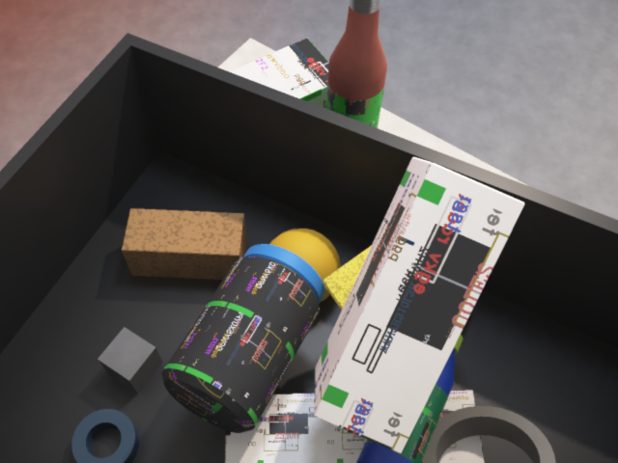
Q1. Is it the box at (410, 302) or the point at (460, 375) that's farther from the camera?
A1. the point at (460, 375)

Q2. Please report the distance between the lens and the point at (144, 114).
A2. 73.5 centimeters

Q3. Report the depth difference of the point at (313, 325) with respect to the point at (246, 334).
A3. 16.6 centimeters

